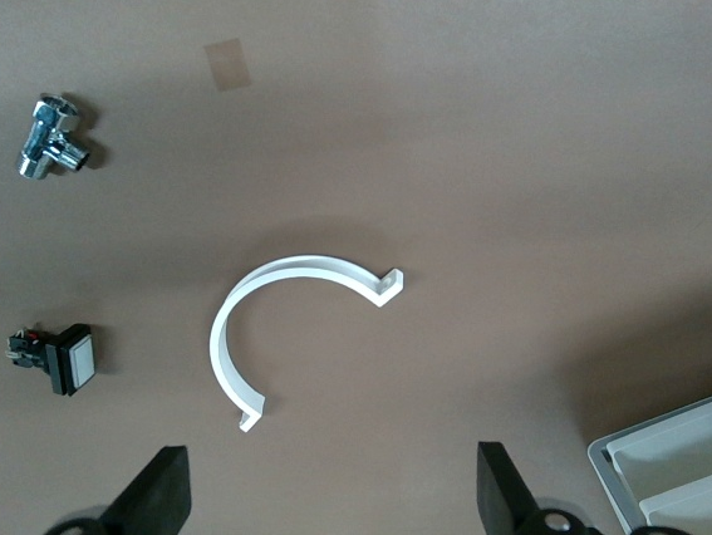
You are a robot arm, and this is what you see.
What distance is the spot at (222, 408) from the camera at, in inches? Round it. Approximately 17 in.
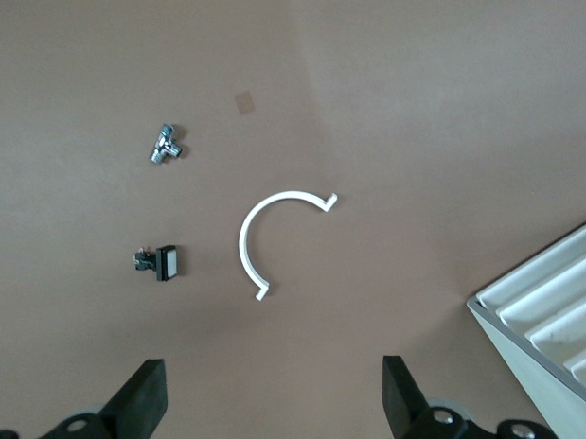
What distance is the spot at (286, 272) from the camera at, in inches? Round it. Approximately 23 in.
